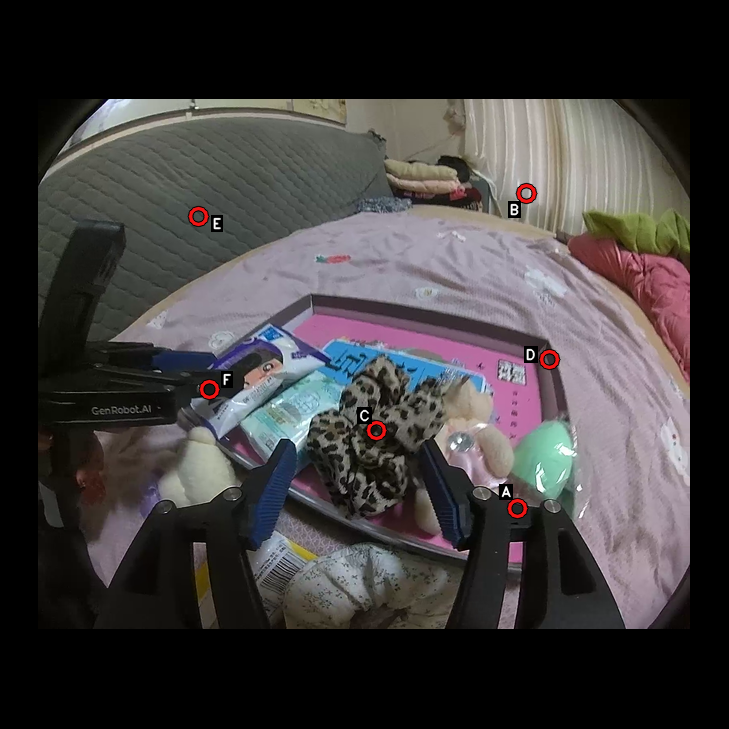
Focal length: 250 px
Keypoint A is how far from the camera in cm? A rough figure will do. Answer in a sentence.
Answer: Keypoint A has a depth from the camera of 7 cm.
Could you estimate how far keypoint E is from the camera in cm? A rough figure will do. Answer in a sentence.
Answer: The estimated depth of keypoint E from the camera is 47 cm.
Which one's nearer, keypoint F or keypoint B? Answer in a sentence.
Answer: Looking at keypoint F and keypoint B, what sits nearer the lens is keypoint F.
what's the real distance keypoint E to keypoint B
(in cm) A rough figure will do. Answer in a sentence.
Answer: A string stretched from keypoint E to keypoint B would measure 265 cm.
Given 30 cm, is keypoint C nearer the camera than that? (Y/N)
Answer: Y
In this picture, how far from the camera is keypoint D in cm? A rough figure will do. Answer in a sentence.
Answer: The depth at keypoint D is 20 cm.
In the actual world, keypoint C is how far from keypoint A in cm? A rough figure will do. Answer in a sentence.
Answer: In the real scene, keypoint C and keypoint A are separated by 8 cm, point to point.
